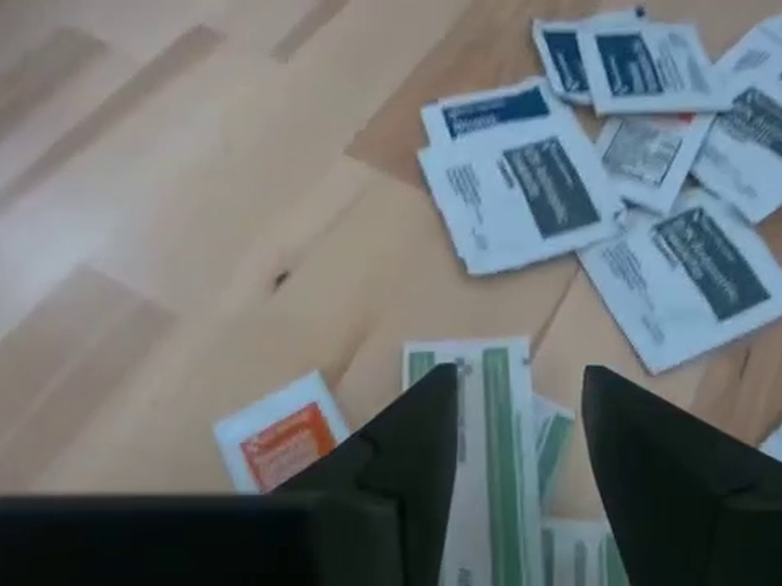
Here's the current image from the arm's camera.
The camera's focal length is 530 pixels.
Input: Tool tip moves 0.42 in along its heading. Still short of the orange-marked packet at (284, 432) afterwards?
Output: yes
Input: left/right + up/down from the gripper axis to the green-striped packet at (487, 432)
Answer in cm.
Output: Left 0.6 cm, down 2.8 cm.
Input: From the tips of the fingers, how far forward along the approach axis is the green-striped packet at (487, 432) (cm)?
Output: About 2.2 cm.
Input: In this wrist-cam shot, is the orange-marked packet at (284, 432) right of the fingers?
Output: no
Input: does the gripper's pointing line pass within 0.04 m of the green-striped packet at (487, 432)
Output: yes
